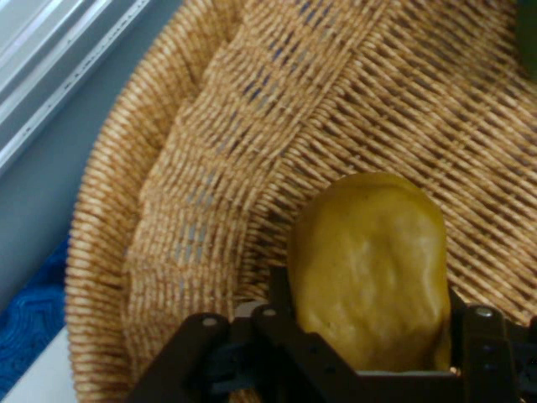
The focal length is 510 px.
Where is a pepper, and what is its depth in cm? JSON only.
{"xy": [367, 273], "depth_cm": 14.2}
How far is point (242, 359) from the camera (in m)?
0.129
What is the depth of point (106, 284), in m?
0.158
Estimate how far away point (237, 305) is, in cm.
20.9
